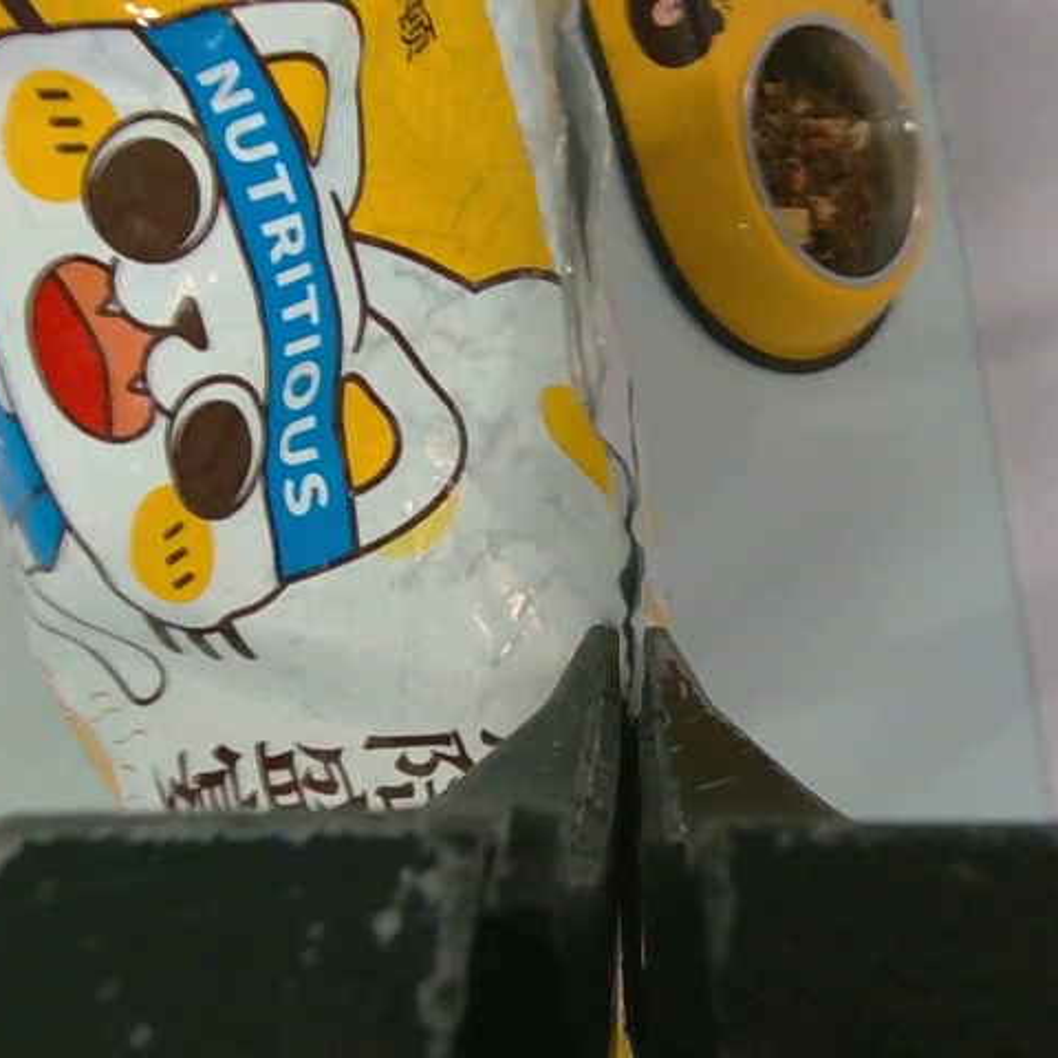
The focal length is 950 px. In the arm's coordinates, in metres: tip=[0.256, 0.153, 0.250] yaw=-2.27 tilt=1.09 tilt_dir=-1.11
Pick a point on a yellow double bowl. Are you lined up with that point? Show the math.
Yellow double bowl: at (691, 54)
Where the gripper would land if it went straight down: (229, 620)
Error right in the image ≈ 0.188 m
Error up in the image ≈ 0.260 m
Image right, in the arm's axes = (cos(yaw), sin(yaw)) = (cos(-2.27), sin(-2.27)) = (-0.644, -0.765)
Image up, in the arm's axes = (-sin(yaw), cos(yaw)) = (0.765, -0.644)
Move = error right × image right + error up × image up = 0.188 × (-0.644, -0.765) + 0.260 × (0.765, -0.644) = (0.078, -0.311) m
Target = tip + move = (0.256, 0.153) + (0.078, -0.311) = (0.334, -0.158) m
Distance to move = √(0.078² + (-0.311)²) = 0.321 m
Lined up (within 0.02 m)? 0.321 ≥ 0.02, so no
